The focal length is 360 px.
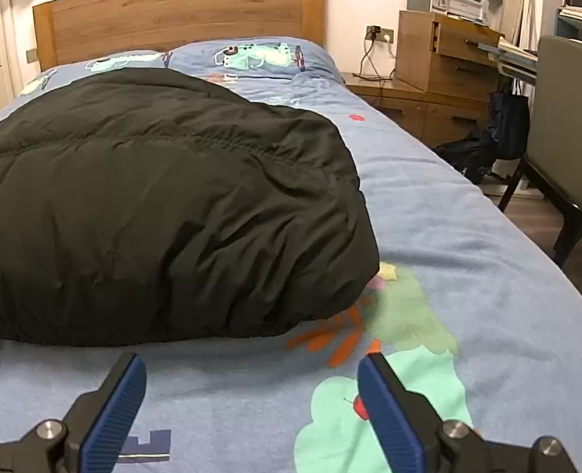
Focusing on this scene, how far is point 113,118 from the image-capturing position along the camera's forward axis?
286mm

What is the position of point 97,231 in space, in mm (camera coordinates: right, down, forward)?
(-136, -5, 226)

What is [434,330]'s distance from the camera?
0.967 feet

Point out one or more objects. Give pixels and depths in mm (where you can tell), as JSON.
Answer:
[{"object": "grey chair", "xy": [578, 149]}, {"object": "bedside cabinet", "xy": [438, 67], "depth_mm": 1531}]

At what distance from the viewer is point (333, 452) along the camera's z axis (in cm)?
21.2

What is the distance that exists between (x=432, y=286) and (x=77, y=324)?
0.329 m

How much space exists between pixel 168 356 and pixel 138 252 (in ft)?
0.312

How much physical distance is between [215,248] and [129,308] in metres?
0.078

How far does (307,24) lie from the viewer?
5.394ft

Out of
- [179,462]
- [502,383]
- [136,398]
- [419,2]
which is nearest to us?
[136,398]

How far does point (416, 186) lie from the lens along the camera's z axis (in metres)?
0.529

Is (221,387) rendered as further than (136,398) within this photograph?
Yes

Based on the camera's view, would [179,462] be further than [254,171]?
No

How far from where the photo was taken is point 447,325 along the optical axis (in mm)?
300

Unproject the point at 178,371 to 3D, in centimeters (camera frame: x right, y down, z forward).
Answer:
(-8.7, 10.5, 25.6)

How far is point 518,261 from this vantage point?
1.289ft

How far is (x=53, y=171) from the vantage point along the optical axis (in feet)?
0.789
